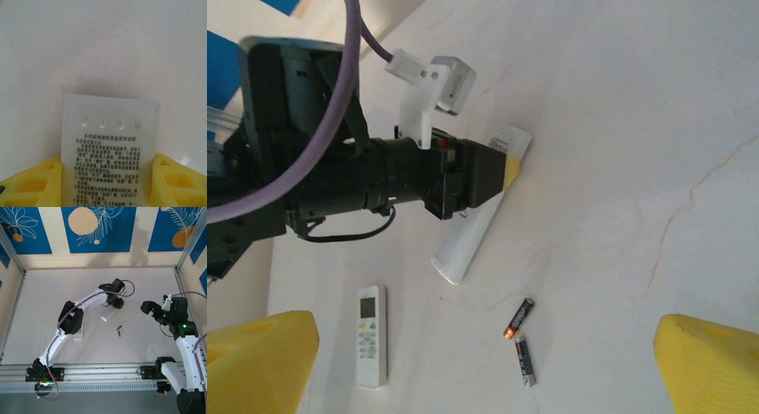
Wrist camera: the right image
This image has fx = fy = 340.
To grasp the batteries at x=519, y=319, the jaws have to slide right.
